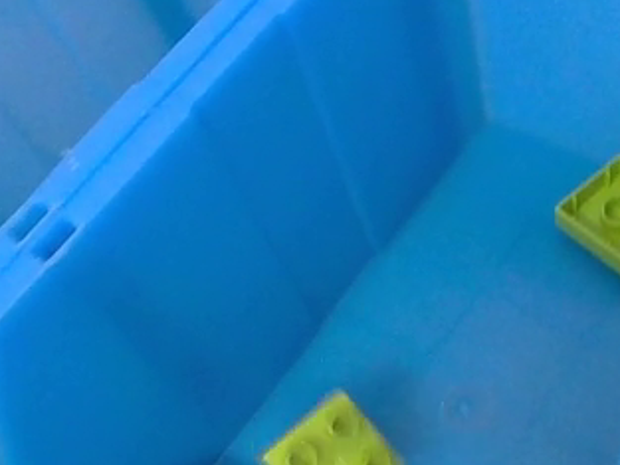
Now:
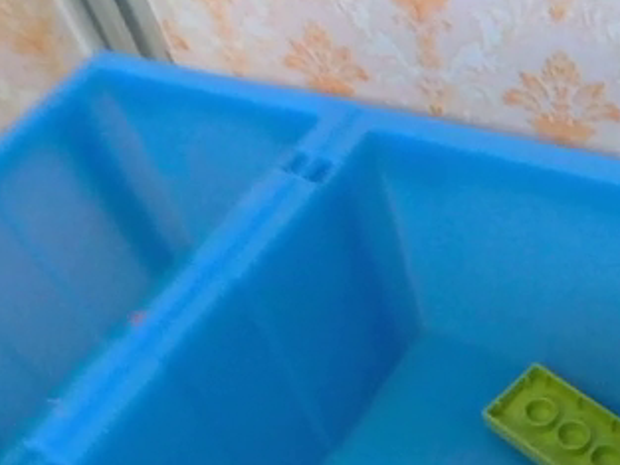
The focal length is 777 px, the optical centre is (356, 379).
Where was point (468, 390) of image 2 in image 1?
[537, 189]
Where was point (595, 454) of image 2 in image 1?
out of view
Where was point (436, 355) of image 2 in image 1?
[502, 149]
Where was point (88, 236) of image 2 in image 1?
[106, 3]
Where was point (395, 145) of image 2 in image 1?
out of view
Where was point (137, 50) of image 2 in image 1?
out of view
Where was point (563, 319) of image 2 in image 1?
out of view
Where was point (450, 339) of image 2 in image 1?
[519, 131]
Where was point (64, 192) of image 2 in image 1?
out of view
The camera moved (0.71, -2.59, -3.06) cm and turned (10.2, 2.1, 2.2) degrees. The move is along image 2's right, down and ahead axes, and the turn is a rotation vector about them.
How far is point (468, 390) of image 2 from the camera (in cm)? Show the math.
Match in image 1: (537, 189)
Lens distortion: small
Corrected for the turn = (537, 189) rotated by (-10.2, -2.1, -2.2) degrees = (498, 326)
Shift in y = 326 - 390 = -64 px
Pixels from centre = 326 - 379 = -53 px
Depth = (focal length * move down - pixels from centre * move ahead) / shift = (777 * (-2.59) - (-53) * (-3.06)) / (-64) = (-2012.43 - 162.18) / (-64) = -2174.61 / (-64) = 34.0 cm
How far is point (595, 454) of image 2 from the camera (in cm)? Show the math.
Match in image 1: out of view, so can't triangulate
Estimated depth ~ 28.9 cm
